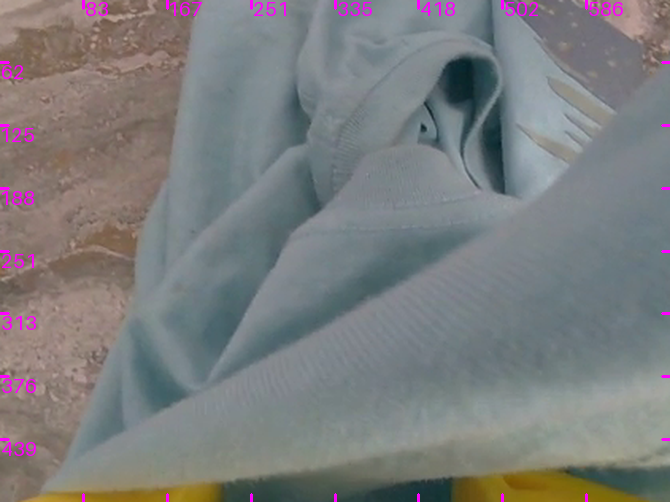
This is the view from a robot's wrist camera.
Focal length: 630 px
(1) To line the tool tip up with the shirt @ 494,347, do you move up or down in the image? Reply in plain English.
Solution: Up, in the image.
